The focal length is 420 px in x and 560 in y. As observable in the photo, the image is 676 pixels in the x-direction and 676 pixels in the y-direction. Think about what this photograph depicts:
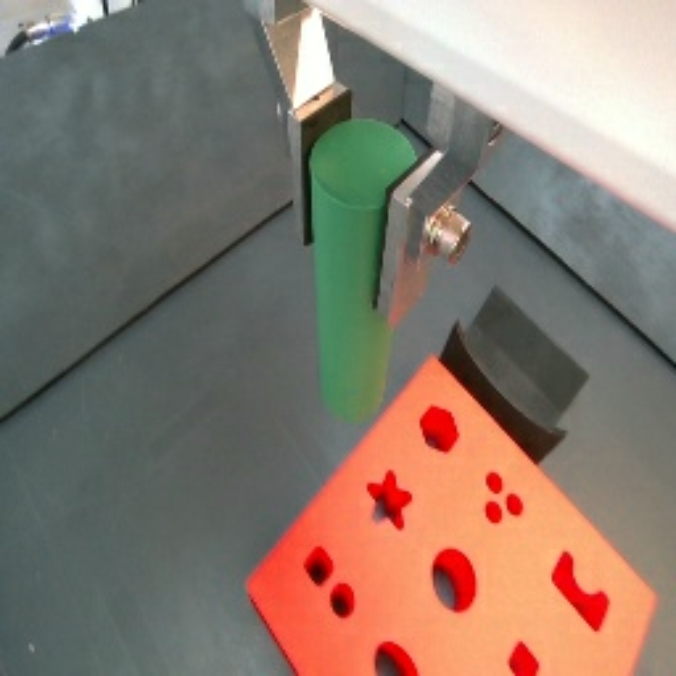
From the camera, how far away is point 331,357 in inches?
7.23

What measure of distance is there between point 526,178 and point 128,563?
0.559 metres

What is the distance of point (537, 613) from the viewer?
0.308 meters

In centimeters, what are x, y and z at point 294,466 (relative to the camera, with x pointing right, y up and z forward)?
(-3.4, -8.9, 39.1)

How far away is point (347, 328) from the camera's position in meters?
0.166

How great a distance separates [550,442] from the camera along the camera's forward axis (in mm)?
359

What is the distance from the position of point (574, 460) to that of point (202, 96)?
0.489m

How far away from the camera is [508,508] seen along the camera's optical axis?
0.355 meters

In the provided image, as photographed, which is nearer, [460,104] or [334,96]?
[460,104]

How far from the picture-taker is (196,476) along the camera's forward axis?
37.9 cm

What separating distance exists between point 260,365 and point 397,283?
12.39 inches

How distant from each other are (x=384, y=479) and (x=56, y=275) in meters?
0.339

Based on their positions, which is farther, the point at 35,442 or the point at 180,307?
the point at 180,307

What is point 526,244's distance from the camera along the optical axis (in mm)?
546

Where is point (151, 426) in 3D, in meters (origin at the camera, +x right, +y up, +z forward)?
(-0.171, -0.062, 0.396)

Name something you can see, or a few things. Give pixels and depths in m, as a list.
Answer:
- block (447,542): 0.325 m
- green cylinder peg (352,273): 0.146 m

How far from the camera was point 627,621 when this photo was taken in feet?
1.021

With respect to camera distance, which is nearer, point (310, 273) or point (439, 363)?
point (439, 363)
